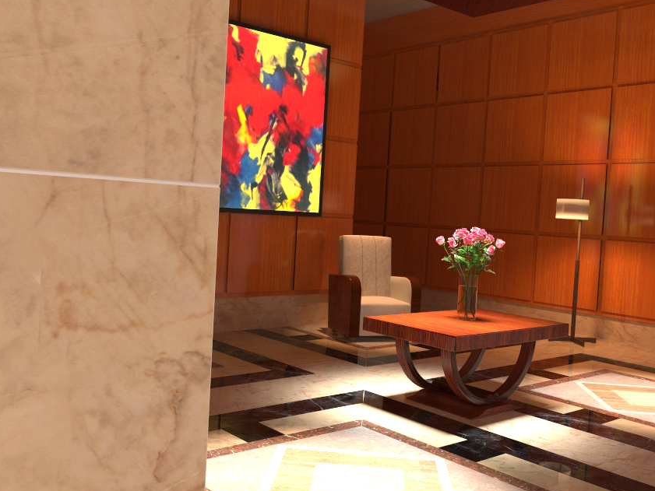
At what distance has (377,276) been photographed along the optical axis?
687 cm

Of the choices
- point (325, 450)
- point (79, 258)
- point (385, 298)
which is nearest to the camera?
point (79, 258)

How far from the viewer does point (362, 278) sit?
680 cm

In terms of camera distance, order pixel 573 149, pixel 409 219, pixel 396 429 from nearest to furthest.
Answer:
1. pixel 396 429
2. pixel 573 149
3. pixel 409 219

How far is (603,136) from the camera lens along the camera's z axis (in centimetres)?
738

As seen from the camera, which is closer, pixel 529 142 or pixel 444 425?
pixel 444 425

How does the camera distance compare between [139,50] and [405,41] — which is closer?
[139,50]

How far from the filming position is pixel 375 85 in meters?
9.94

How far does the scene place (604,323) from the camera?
7.41 metres

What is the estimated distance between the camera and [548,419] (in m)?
4.20

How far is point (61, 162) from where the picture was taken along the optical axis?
70 centimetres

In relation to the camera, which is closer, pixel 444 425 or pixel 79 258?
pixel 79 258

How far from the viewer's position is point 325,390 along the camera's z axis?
4569mm

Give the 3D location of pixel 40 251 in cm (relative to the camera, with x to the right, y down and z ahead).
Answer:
(-29, 1, 69)

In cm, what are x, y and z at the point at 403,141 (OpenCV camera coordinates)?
(104, -144, 953)

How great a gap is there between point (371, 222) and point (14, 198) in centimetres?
938

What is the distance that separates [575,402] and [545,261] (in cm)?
343

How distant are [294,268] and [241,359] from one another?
182 cm

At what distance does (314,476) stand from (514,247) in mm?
5677

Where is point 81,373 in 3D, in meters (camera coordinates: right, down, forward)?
(-0.26, 0.14, 0.73)

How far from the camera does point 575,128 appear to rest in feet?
25.0

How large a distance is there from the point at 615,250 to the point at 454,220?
213 centimetres

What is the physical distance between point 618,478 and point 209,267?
3066 millimetres
